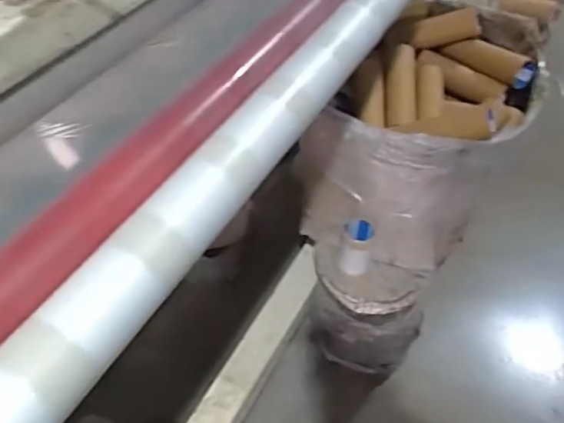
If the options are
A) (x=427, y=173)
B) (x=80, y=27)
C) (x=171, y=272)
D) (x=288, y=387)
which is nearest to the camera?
(x=171, y=272)

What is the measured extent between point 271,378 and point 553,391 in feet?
2.955

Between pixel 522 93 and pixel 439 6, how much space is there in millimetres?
341

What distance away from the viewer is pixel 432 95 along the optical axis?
142.6cm

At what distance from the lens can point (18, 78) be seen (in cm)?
78.2

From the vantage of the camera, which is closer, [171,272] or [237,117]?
[171,272]

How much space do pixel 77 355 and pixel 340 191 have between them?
37.87 inches

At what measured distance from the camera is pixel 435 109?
4.548ft

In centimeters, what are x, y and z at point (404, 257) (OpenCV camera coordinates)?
(31.8, 11.9, 140.7)

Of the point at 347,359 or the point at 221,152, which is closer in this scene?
the point at 221,152

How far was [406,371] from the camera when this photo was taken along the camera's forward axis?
5.247ft

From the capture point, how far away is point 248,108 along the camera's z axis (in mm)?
694

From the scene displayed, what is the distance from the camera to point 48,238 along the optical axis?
55.4 centimetres

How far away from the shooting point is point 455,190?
4.329 feet

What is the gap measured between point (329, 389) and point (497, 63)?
40.17 inches

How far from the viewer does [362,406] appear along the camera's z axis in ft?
5.083

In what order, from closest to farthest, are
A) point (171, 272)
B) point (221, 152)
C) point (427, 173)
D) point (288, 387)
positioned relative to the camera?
point (171, 272) → point (221, 152) → point (427, 173) → point (288, 387)

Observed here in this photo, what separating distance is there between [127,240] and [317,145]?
2.868 ft

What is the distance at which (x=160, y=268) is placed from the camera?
0.560 m

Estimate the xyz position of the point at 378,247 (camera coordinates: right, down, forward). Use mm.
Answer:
(252, 94, 1418)

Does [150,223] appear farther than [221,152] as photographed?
No

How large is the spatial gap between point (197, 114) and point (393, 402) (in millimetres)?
1167

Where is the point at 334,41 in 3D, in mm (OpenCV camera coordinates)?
(80, -258, 822)
